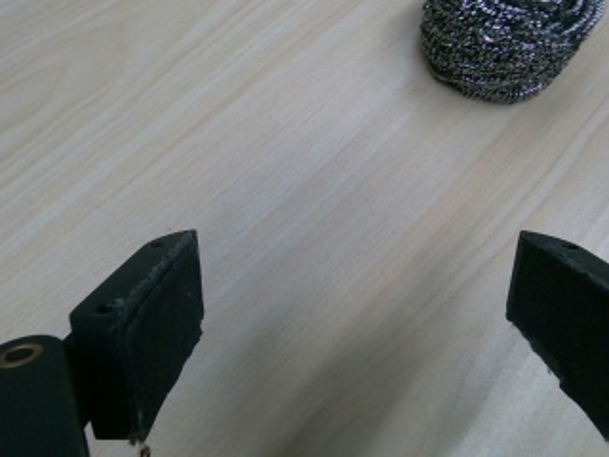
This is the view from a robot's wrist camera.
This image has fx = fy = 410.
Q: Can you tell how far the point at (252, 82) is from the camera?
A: About 6.6 inches
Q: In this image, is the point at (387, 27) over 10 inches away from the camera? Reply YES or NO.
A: NO
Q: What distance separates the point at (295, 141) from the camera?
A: About 6.2 inches
